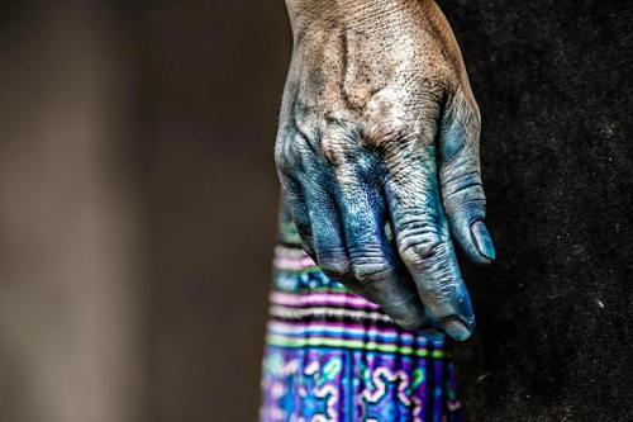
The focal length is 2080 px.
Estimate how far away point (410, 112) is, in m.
0.818
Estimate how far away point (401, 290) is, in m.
0.826
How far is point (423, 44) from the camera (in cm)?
83.3
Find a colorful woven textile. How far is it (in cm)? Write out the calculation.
Pixel: (346, 356)
Edges: (270, 313), (457, 420)
Size in pixels = √((457 - 270)² + (420 - 313)²) = 215 px
True size ≈ 10.0 cm
Distance = focal length × true size / size in pixels = 2080 × 10.0 / 215 = 96.7 cm
